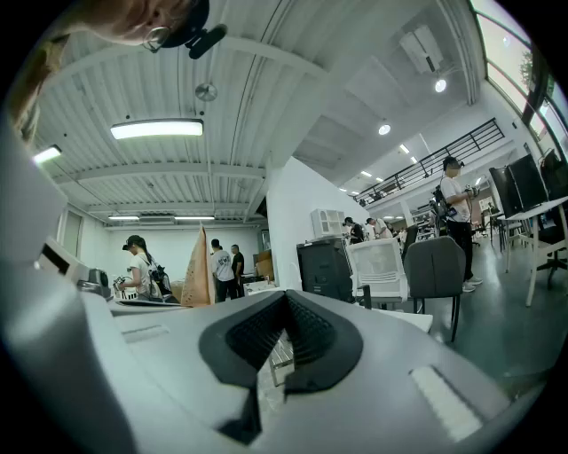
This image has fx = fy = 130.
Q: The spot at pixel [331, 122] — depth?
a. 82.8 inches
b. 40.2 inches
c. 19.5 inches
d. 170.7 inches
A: d.
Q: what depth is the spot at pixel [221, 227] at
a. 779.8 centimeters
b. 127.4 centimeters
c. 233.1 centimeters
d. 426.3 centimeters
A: d.
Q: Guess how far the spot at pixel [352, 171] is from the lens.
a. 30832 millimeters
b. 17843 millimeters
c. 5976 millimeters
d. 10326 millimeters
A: c.
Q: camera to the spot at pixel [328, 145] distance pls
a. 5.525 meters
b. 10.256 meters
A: a.
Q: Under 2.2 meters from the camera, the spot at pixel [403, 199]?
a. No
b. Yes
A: a.
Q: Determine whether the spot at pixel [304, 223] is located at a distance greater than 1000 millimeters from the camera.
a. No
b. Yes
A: b.
